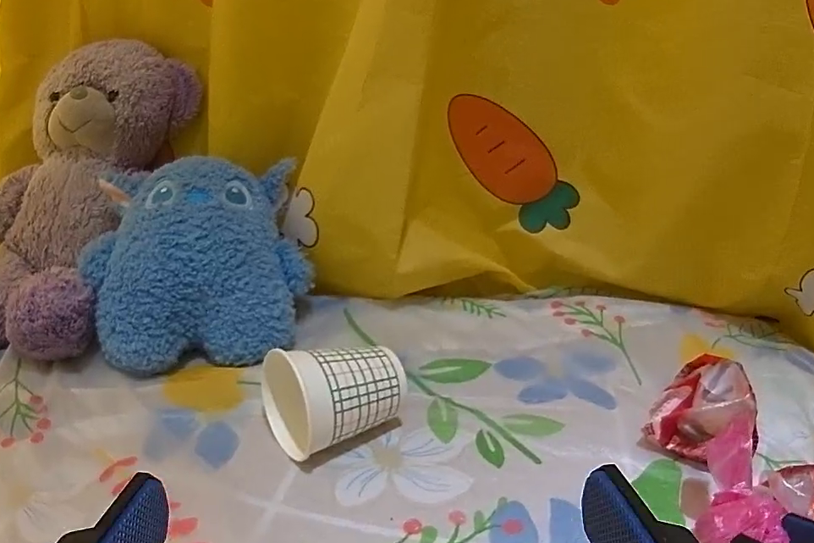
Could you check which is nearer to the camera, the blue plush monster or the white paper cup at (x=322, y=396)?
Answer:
The white paper cup
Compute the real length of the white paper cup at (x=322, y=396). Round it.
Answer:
Approximately 9 centimeters
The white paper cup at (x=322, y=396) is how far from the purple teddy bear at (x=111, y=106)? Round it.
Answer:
Approximately 38 centimeters
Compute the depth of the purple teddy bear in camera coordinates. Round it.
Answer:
Approximately 43 centimeters
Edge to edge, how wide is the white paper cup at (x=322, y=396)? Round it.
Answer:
Approximately 6 centimeters
